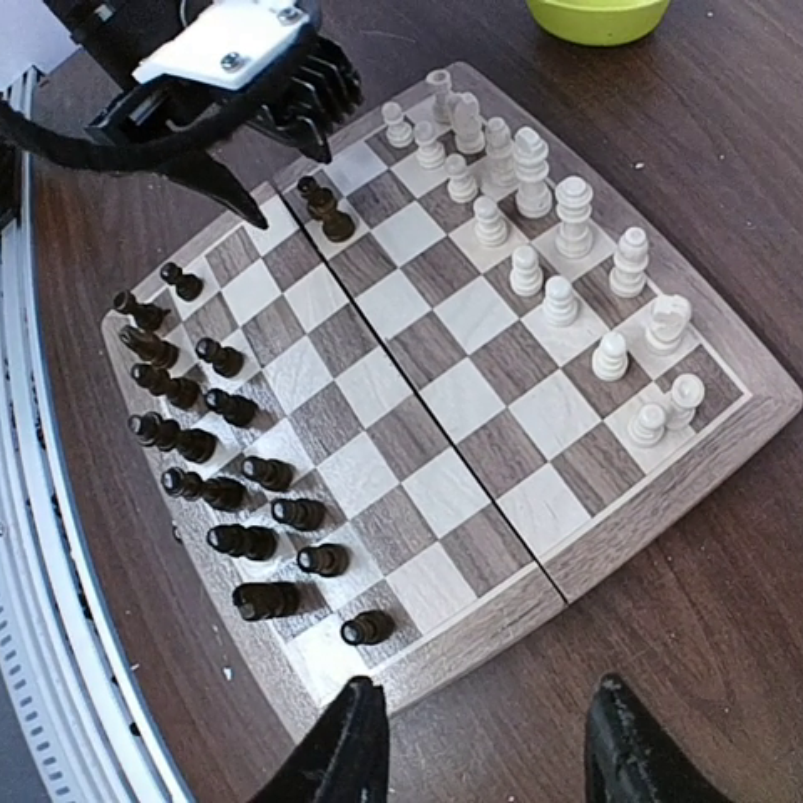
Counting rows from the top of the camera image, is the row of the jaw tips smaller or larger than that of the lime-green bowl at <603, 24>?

Larger.

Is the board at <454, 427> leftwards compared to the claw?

Yes.

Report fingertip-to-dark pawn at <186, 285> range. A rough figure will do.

About 0.28 m.

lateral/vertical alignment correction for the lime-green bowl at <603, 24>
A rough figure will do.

0.08 m to the right, 0.18 m up.

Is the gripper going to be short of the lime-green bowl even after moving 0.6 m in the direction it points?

No.

